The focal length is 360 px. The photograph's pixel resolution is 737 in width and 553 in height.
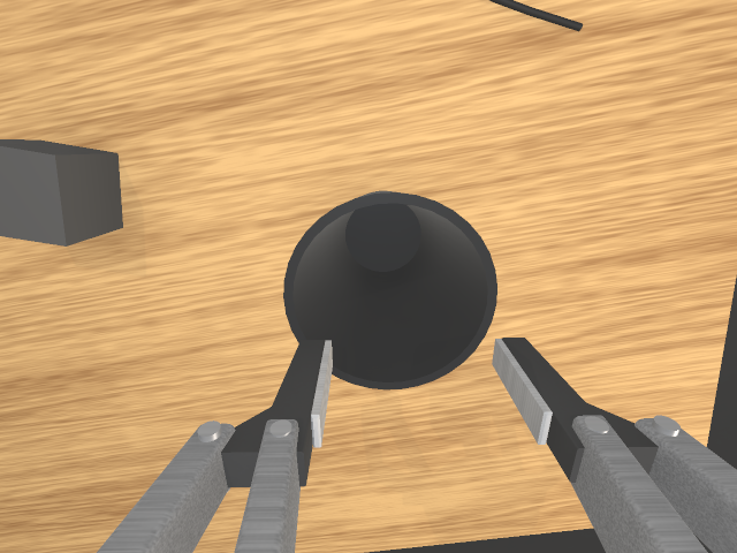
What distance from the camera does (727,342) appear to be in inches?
46.42

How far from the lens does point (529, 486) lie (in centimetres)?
25.8

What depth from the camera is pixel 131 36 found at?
0.167 meters

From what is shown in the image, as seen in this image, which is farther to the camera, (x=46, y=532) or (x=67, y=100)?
(x=46, y=532)

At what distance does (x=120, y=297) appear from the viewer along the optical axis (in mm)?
212

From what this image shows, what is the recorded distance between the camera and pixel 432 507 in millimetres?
266

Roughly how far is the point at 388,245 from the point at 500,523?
0.758 feet

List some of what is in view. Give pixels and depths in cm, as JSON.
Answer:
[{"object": "cube", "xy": [58, 191], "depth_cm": 15.3}, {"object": "cup", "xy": [392, 289], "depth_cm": 18.1}]

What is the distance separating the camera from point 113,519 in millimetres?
274

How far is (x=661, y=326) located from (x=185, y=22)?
297mm

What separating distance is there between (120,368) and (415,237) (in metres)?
0.200

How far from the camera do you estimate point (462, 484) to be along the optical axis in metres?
0.258

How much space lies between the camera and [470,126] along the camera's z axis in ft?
0.584

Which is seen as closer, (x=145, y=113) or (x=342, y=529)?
(x=145, y=113)

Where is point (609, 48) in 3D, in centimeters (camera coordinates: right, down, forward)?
(11.0, -10.4, 16.6)

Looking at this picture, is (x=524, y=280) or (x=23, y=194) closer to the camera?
(x=23, y=194)

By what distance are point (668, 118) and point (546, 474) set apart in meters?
0.229

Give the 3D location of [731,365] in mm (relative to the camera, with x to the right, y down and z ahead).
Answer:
(1207, 297, 1208)
